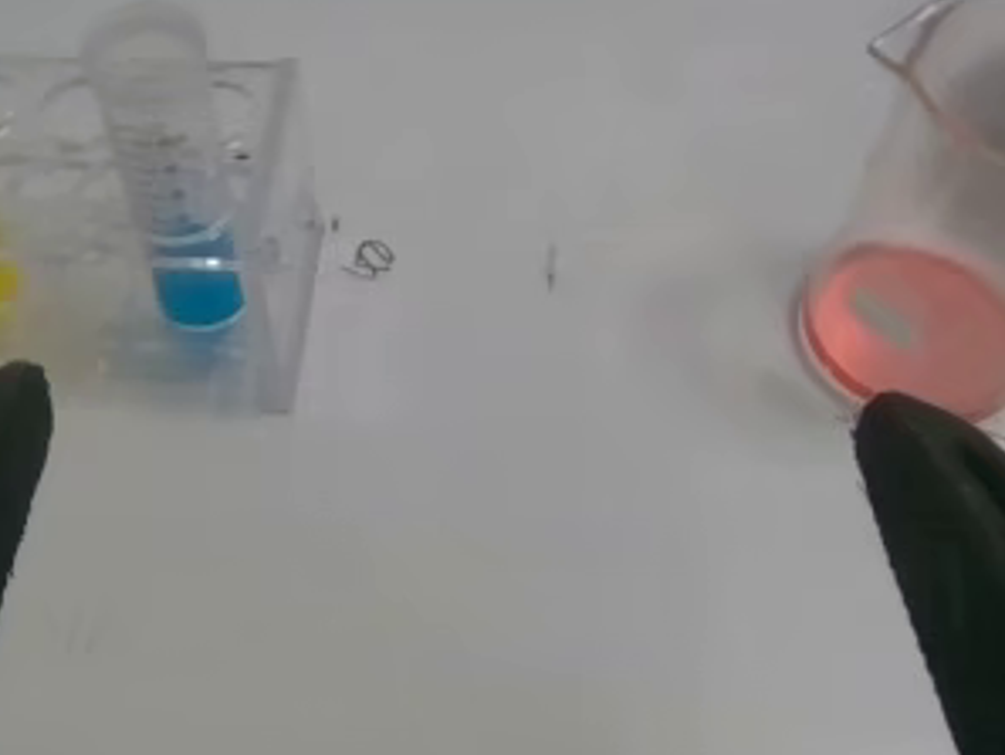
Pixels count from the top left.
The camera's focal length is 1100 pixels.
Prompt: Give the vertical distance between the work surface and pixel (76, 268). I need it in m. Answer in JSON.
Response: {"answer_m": 0.037}

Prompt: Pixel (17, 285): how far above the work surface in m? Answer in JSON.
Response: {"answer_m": 0.039}

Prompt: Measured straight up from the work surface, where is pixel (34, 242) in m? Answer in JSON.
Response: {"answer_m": 0.048}

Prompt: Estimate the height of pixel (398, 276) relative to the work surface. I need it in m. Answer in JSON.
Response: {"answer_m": 0.000}

